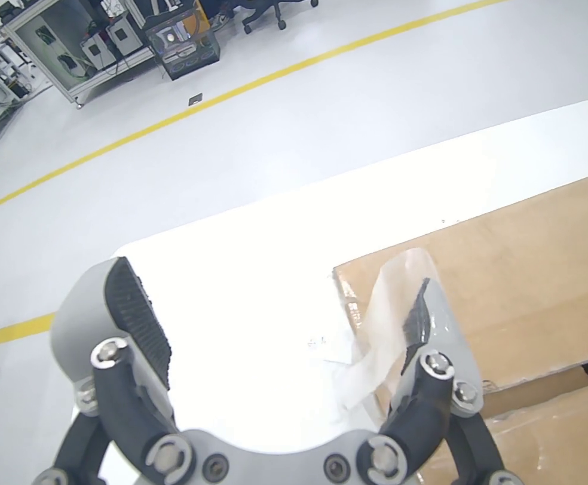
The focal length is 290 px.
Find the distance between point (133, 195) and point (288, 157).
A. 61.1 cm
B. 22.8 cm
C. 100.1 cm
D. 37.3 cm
C. 100.1 cm

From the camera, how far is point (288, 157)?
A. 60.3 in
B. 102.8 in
A. 60.3 in

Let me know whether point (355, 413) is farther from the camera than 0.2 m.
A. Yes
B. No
A. Yes

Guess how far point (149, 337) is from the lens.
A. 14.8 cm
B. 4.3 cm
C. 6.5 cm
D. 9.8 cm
D. 9.8 cm

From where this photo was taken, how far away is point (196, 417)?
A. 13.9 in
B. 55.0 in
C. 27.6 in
A. 13.9 in

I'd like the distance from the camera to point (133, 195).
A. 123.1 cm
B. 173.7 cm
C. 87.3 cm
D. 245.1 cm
B. 173.7 cm

